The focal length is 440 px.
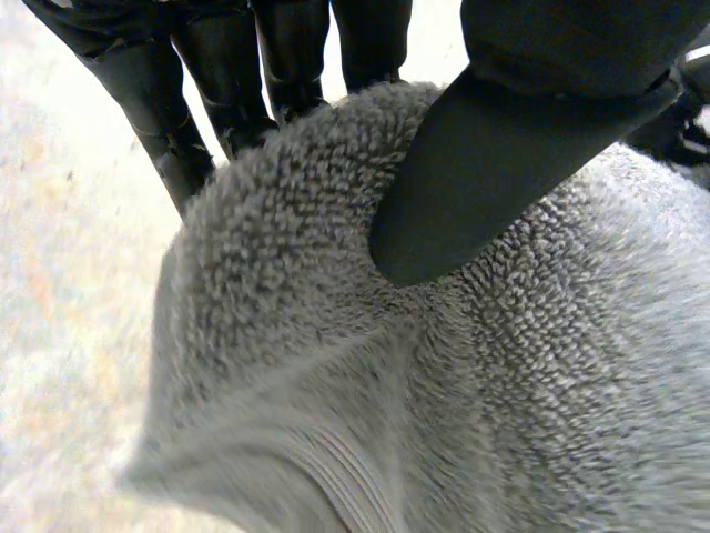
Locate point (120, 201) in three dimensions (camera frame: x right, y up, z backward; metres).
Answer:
(-0.364, 0.106, -0.669)

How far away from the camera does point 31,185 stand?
0.64m

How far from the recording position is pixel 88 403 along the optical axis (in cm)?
59.6

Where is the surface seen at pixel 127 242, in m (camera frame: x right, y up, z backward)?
(-0.348, 0.042, -0.658)

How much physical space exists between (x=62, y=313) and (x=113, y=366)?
10.5cm

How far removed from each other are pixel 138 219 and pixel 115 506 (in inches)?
16.00

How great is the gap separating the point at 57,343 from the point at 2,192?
24.0cm

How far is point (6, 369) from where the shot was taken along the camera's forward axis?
0.58 meters

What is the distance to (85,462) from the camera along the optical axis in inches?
22.82

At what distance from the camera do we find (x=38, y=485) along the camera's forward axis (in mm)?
560

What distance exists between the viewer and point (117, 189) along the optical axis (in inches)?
26.48

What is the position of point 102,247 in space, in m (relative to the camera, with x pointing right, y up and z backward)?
(-0.379, 0.035, -0.648)

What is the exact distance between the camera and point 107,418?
1.962ft

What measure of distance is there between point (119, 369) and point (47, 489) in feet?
0.55

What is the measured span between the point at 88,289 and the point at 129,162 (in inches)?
8.22

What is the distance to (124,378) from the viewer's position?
0.61m

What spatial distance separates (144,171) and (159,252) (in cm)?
13.7

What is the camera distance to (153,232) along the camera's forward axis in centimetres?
67.1
